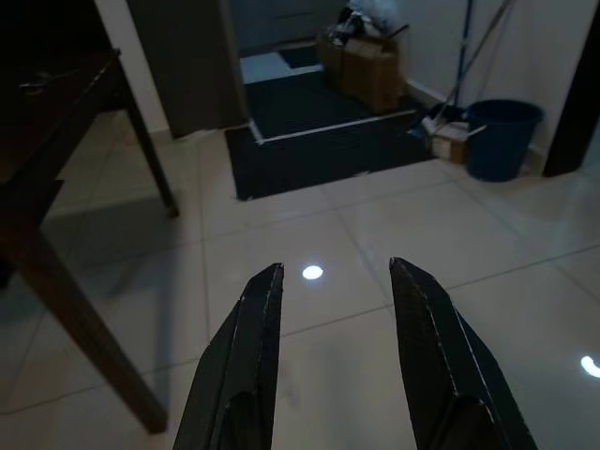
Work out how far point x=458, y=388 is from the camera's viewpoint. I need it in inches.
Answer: About 2.6 in from the camera.
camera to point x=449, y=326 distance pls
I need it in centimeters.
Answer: That's 7.8 cm.
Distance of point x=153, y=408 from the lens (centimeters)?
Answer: 87.5 cm or so.
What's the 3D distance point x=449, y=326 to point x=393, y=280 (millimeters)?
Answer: Roughly 33 mm.
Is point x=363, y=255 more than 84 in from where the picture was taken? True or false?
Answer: false
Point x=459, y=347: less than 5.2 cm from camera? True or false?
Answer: false
